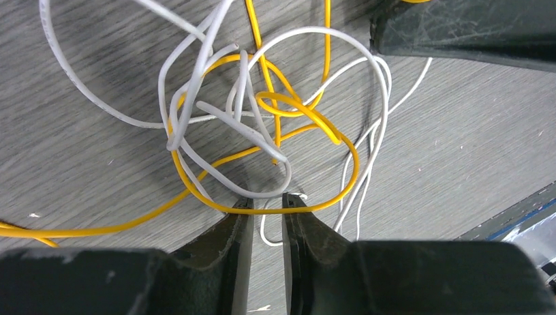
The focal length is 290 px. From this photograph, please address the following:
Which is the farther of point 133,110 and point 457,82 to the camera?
point 457,82

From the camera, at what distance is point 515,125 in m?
0.216

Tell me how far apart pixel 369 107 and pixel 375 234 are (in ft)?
0.437

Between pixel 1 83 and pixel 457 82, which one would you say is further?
pixel 457 82

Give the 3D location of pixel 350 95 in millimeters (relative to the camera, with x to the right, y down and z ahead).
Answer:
(33, -28, 135)

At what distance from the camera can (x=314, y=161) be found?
0.154m

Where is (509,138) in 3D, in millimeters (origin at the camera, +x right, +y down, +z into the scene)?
(178, -14, 225)

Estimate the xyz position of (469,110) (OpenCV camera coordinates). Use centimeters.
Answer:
(11.7, -2.9, 17.9)

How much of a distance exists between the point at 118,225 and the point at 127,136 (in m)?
0.048

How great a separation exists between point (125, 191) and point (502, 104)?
0.741ft

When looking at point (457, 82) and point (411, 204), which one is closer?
point (457, 82)

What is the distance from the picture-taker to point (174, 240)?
15.0 centimetres

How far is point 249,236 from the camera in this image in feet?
0.421

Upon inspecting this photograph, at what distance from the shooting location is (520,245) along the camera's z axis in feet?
1.499

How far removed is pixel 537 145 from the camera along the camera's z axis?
25.3 centimetres

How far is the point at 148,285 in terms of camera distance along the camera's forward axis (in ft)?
0.104

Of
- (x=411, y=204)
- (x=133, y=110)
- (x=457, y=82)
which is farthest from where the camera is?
(x=411, y=204)

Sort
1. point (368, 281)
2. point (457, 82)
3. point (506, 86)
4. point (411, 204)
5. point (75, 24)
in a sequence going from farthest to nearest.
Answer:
point (411, 204) → point (506, 86) → point (457, 82) → point (75, 24) → point (368, 281)

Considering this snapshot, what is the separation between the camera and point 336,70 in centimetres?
12.3

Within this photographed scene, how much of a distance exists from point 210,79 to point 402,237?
234 millimetres

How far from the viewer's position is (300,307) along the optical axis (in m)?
0.079

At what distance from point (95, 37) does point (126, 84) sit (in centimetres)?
1.6

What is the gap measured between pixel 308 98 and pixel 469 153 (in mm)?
157
